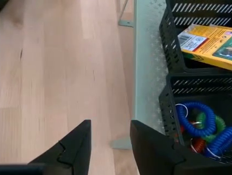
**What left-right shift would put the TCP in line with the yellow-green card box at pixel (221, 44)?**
Probably 0.156m to the right.

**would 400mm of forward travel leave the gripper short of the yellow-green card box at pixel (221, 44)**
no

